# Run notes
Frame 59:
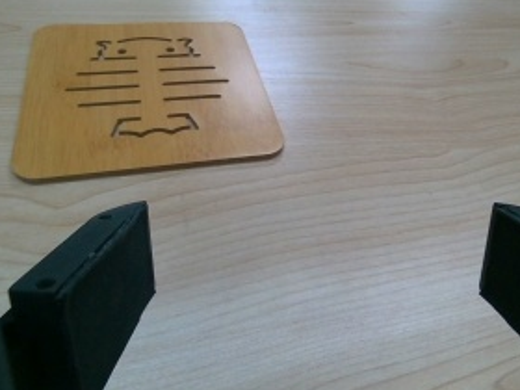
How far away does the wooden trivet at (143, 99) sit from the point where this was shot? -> 242 millimetres
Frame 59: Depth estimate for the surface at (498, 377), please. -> 159 millimetres
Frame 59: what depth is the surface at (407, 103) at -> 271 millimetres
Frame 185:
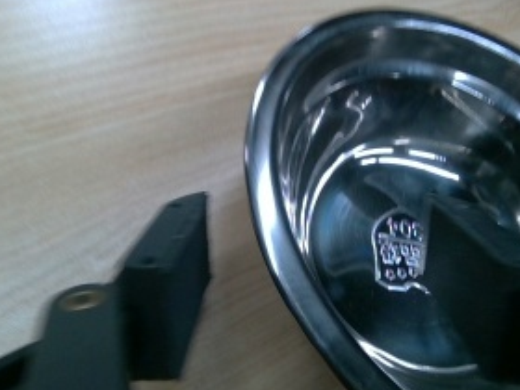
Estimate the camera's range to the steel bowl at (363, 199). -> 140 millimetres
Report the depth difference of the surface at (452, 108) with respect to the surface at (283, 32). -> -42 millimetres
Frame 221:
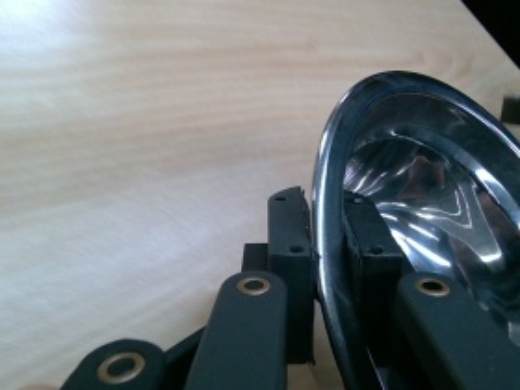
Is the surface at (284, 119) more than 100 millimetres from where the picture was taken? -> yes
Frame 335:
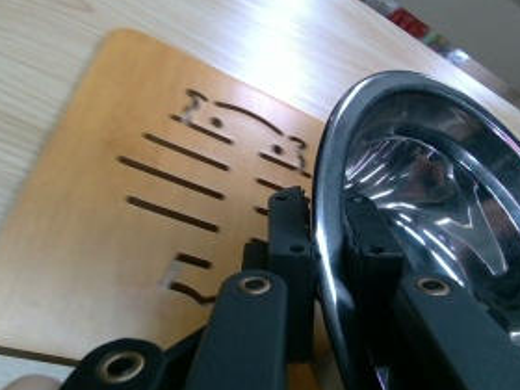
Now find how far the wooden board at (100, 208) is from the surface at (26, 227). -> 22 millimetres
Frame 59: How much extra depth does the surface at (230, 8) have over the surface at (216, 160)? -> 111 millimetres
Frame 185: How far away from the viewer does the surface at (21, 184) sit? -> 119 millimetres
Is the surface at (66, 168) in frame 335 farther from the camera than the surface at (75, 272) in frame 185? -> yes
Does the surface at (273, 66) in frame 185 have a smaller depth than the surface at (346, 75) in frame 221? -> yes
